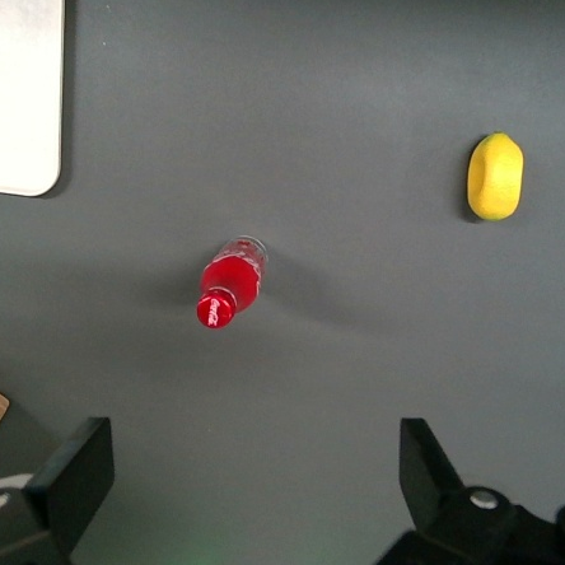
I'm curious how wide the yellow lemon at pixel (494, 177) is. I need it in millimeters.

I'd estimate 55 millimeters.

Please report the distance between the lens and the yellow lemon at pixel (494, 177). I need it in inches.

I'd say 18.5 inches.

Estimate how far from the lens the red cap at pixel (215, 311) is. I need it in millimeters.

Estimated at 361 millimeters.

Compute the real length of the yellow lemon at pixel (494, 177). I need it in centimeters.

It's about 8.8 centimeters long.

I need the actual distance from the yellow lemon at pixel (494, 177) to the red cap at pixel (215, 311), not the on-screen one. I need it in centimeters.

About 30.0 centimeters, straight-line.

